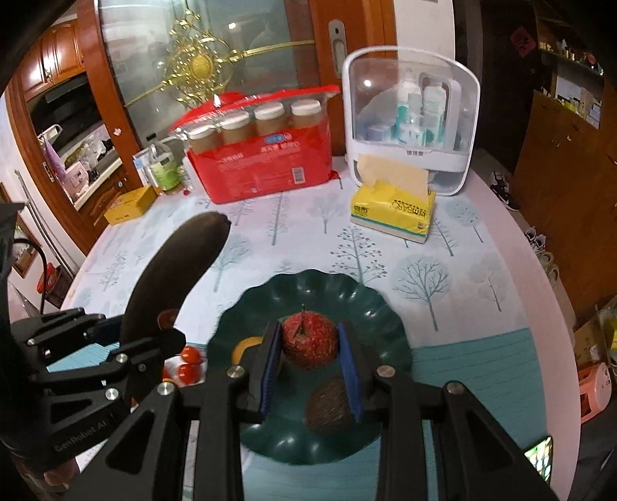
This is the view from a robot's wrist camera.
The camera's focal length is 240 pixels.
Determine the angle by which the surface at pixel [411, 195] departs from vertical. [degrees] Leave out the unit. 71
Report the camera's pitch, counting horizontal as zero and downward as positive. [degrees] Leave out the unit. 47
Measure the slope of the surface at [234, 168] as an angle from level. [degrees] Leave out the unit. 83
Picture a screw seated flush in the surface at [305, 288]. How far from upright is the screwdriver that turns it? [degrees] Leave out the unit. 31
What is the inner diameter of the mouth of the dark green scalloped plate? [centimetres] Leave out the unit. 22.0
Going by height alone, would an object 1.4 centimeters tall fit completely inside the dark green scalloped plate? yes
